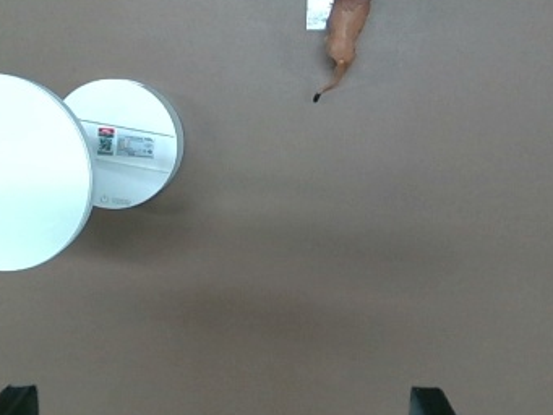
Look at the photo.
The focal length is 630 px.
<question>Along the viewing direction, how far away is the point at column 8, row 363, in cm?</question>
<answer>around 63.4cm</answer>
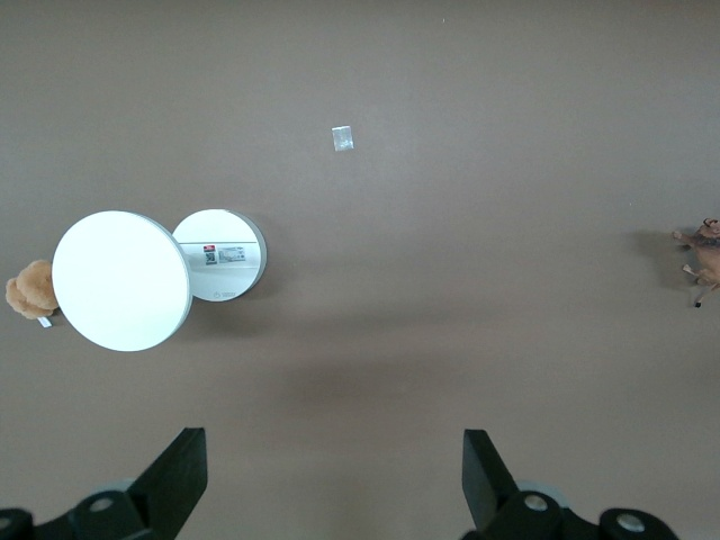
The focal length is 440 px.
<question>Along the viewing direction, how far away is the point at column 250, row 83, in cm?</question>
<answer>around 55.6cm</answer>
